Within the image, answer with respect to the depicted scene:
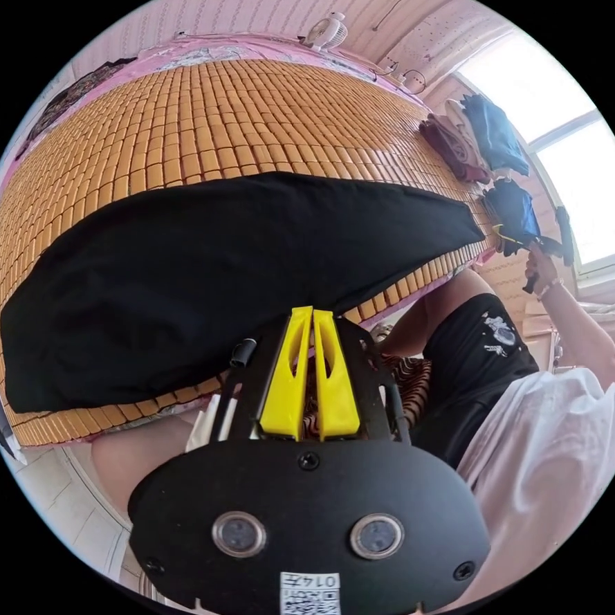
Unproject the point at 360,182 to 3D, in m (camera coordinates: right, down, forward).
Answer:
(0.083, -0.199, 0.265)

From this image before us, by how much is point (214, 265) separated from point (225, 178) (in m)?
0.127

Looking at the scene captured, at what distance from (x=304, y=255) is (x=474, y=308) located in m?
0.338

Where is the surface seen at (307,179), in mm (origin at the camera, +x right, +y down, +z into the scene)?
(-2, -172, 229)

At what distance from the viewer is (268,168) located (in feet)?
0.737

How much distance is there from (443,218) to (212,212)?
43.5 centimetres

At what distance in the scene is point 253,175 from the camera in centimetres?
21.1

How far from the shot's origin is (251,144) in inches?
8.75

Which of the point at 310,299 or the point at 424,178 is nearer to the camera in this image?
the point at 310,299

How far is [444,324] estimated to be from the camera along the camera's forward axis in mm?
320

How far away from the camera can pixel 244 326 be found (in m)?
0.178

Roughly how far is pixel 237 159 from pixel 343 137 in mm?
231

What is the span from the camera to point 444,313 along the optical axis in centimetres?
35.9

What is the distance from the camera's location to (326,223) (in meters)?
0.226

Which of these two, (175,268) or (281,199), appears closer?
(175,268)

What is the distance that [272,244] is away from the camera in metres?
0.198

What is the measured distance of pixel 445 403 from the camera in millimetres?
215

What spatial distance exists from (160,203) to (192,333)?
148mm

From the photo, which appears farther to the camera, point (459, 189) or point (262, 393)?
point (459, 189)

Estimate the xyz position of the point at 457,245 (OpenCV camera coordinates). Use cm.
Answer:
(32.8, -13.8, 33.7)

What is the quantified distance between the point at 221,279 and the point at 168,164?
193mm

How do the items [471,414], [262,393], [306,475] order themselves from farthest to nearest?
[471,414]
[262,393]
[306,475]

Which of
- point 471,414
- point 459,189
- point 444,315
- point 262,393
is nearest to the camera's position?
point 262,393
